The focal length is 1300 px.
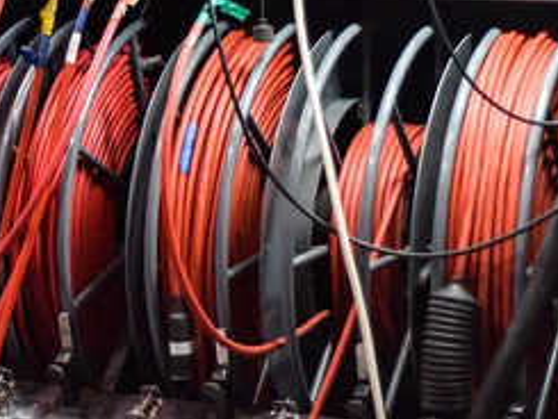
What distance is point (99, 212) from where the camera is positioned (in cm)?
265

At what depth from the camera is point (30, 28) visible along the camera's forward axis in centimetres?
308

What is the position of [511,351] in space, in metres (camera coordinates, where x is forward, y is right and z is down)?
(1.89, 0.32, 0.20)

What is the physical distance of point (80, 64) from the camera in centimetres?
272

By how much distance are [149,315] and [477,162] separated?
68 centimetres

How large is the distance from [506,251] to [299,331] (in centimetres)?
42

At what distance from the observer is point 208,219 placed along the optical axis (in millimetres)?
2489

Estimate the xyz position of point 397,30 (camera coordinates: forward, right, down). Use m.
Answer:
(3.12, 0.28, -0.43)

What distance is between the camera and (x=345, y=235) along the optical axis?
2.23 metres

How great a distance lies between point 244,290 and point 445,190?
0.48 m

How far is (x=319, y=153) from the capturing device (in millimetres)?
2528

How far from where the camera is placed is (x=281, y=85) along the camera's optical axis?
2.70m

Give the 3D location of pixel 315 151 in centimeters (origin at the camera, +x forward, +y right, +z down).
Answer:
(254, 7, -11)

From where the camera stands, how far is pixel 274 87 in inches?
105

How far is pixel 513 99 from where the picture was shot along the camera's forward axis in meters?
2.42

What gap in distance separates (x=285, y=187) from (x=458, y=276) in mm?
346

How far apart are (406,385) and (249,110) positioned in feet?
2.33

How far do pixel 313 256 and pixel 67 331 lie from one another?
496mm
